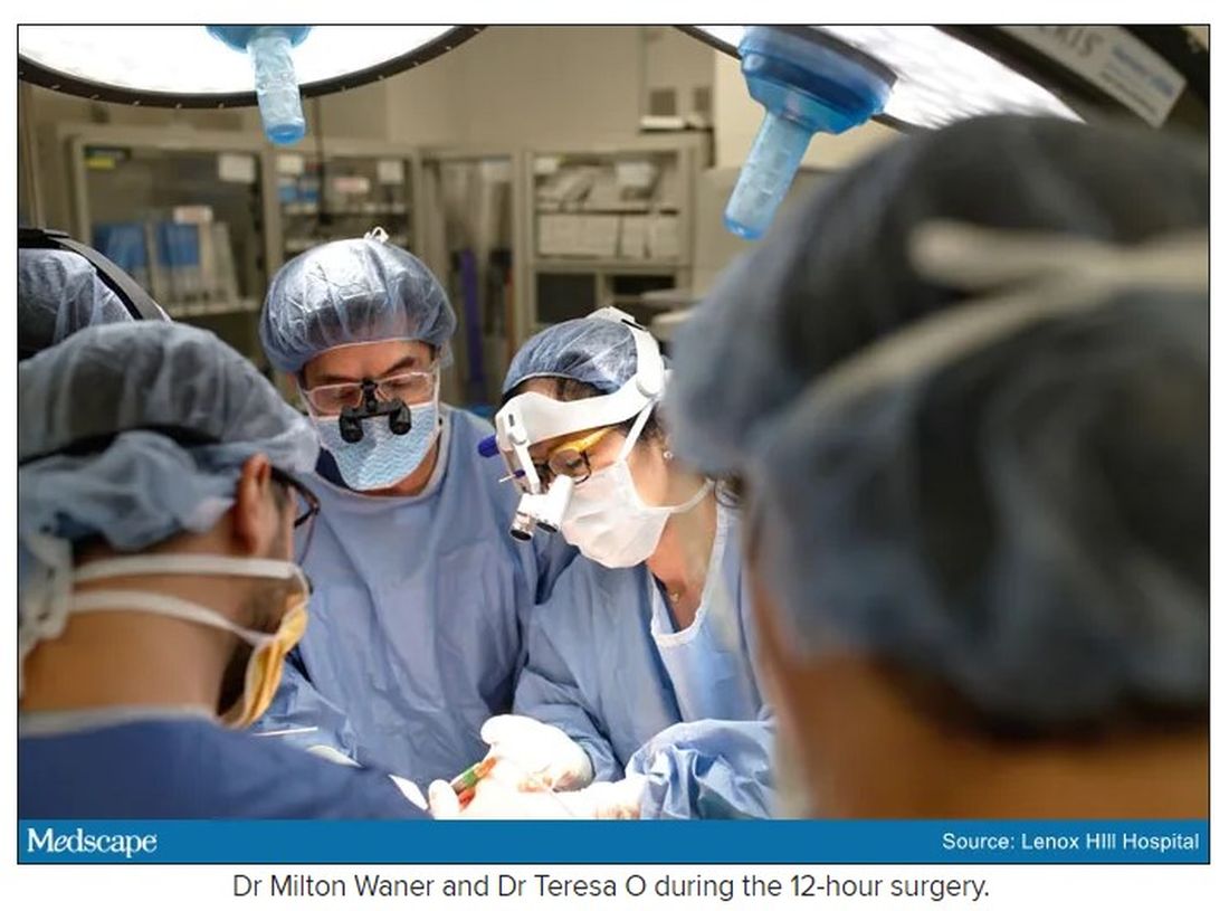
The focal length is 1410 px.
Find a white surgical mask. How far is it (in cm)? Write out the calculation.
Location: (618, 513)
Endpoints: (591, 559), (651, 406)
Apparent size = sqrt((651 - 591)^2 + (559 - 406)^2) = 164 px
Physical size ≈ 13.8 cm
Distance = focal length * physical size / apparent size = 1410 * 13.8 / 164 = 118.6 cm
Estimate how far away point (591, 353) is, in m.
1.169
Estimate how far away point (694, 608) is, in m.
1.172
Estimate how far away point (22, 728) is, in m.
0.917
